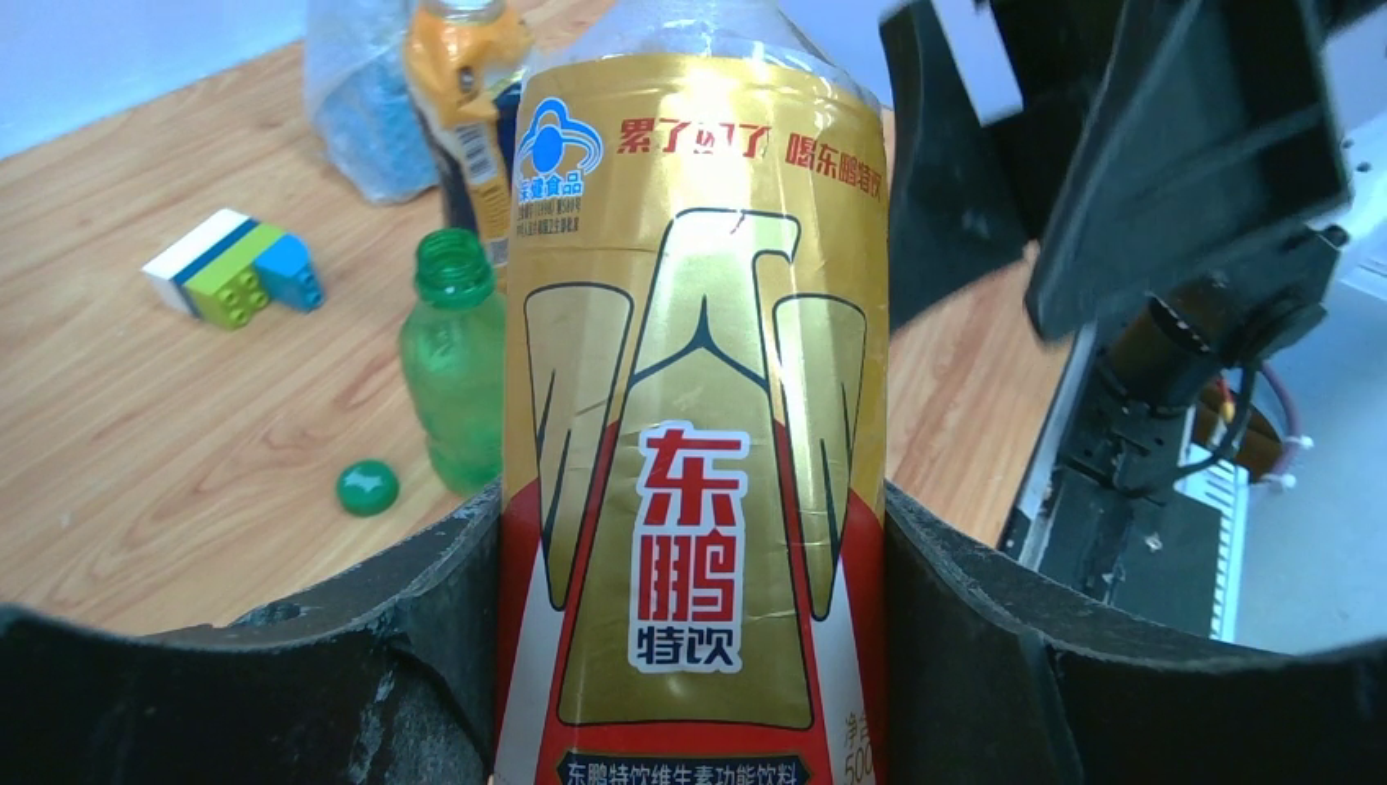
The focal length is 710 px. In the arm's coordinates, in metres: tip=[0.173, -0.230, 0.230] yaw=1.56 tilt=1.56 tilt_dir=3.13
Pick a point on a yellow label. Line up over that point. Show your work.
Yellow label: pixel (695, 334)
Spot straight below the gripper: (699, 481)
Error right in the picture ≈ -0.006 m
Error up in the picture ≈ -0.015 m, after correcting for the viewing angle (in raw pixels, the point is above the landing spot)
Picture right, in the arm's axes = (cos(yaw), sin(yaw)) = (cos(1.56), sin(1.56)) = (0.011, 1.000)
Picture up, in the arm's axes = (-sin(yaw), cos(yaw)) = (-1.000, 0.011)
Move = error right * picture right + error up * picture up = -0.006 * (0.011, 1.000) + (-0.015) * (-1.000, 0.011) = (0.015, -0.006) m
Goal = tip + move = (0.173, -0.230) + (0.015, -0.006) = (0.188, -0.236) m
Length of the move = sqrt(0.015^2 + (-0.006)^2) = 0.016 m
Lined up already (within 0.02 m)? 0.016 < 0.02, so yes
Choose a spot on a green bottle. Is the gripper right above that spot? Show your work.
Green bottle: pixel (455, 326)
Spot straight below the gripper: (699, 481)
Error right in the picture ≈ -0.090 m
Error up in the picture ≈ 0.121 m
Picture right, in the arm's axes = (cos(yaw), sin(yaw)) = (cos(1.56), sin(1.56)) = (0.011, 1.000)
Picture up, in the arm's axes = (-sin(yaw), cos(yaw)) = (-1.000, 0.011)
Move = error right * picture right + error up * picture up = -0.090 * (0.011, 1.000) + 0.121 * (-1.000, 0.011) = (-0.122, -0.089) m
Goal = tip + move = (0.173, -0.230) + (-0.122, -0.089) = (0.051, -0.319) m
Length of the move = sqrt((-0.122)^2 + (-0.089)^2) = 0.151 m
Lined up (within 0.02 m)? 0.151 >= 0.02, so no
